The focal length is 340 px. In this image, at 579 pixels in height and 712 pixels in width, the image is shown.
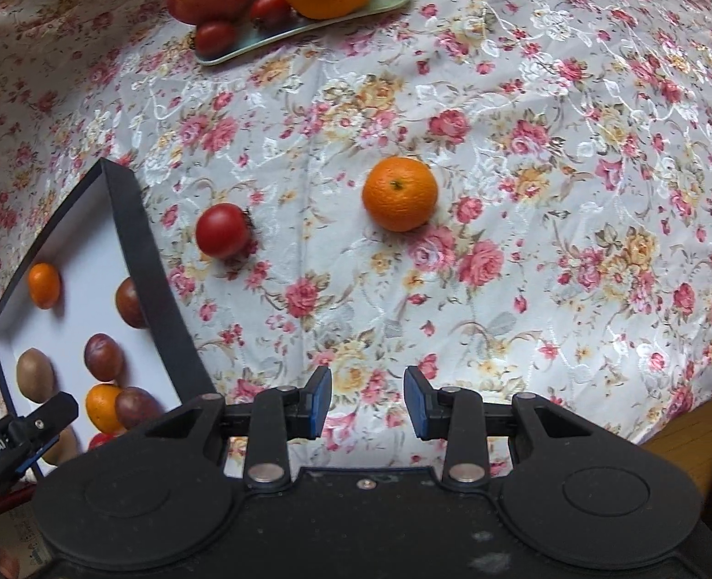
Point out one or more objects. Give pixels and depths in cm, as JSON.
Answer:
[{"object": "loose mandarin", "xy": [399, 194], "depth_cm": 16.4}, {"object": "tomato", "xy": [223, 228], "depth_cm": 18.5}, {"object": "cloth", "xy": [520, 141], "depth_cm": 18.0}]

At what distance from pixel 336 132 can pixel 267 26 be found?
0.381 ft

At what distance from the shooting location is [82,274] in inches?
9.10

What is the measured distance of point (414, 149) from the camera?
19.1cm

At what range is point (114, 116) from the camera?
0.239m

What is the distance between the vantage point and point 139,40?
0.786ft

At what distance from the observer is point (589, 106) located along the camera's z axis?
6.72 inches

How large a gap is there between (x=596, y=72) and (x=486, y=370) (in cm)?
23.3

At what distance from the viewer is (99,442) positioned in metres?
0.208

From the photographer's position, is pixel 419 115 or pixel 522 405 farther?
pixel 419 115

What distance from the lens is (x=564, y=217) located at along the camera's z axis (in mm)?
175

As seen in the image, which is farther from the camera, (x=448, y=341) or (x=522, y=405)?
(x=448, y=341)

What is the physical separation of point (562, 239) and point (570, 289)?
0.030 meters

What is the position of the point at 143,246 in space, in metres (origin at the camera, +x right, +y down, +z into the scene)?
(-0.146, -0.029, 0.202)

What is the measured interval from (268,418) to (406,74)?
0.214 metres

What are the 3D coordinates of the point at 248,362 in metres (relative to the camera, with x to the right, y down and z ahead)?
(-0.068, 0.046, 0.206)

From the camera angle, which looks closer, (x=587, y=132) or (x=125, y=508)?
(x=125, y=508)

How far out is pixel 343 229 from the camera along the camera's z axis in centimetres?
19.8
